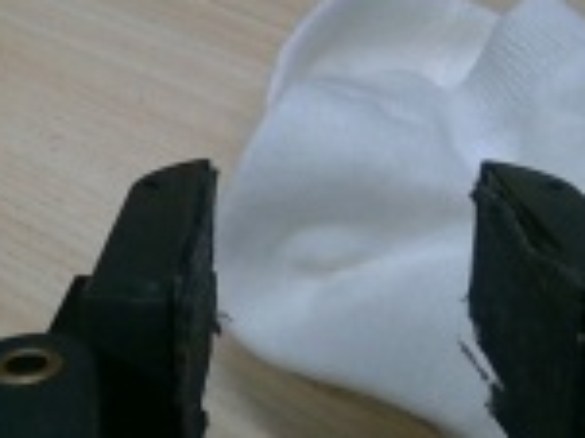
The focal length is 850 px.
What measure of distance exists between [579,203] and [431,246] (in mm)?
59

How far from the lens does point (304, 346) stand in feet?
0.457

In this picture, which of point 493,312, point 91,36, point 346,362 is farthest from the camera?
point 91,36

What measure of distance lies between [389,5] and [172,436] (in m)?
0.117

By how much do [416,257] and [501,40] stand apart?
0.151ft

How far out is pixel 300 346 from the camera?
139mm

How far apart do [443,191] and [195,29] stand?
0.277ft

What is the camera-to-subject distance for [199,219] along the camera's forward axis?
0.088 meters

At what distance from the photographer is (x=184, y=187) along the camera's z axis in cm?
9.3

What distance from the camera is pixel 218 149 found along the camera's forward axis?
18.1 cm

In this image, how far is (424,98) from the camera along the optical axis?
16.0cm

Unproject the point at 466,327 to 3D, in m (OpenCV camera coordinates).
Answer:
(0.028, 0.017, 0.135)

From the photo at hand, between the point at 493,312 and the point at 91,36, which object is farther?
the point at 91,36

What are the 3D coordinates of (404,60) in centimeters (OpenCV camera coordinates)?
(2.3, -3.2, 16.9)

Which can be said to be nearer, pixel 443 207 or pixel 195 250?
pixel 195 250

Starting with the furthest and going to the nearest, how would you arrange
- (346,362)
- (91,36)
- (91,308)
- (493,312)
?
1. (91,36)
2. (346,362)
3. (493,312)
4. (91,308)

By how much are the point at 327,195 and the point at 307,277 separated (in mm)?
14

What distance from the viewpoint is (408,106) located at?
15.5 cm

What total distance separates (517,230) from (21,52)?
0.486 feet

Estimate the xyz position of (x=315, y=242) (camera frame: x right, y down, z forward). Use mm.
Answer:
(4, 4, 146)

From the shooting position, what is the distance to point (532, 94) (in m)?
0.153

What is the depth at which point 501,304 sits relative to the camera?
0.092 meters
